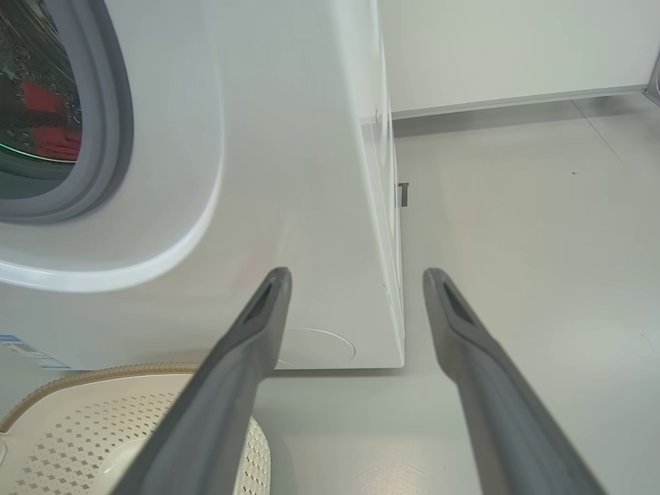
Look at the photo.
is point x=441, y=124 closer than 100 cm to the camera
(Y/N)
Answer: Y.
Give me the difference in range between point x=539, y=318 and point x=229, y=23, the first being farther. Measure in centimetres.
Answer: 29 cm more distance.
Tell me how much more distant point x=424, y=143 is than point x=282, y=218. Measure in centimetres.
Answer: Point x=424, y=143 is farther by 56 cm.
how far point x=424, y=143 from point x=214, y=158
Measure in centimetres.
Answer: They're about 68 cm apart.
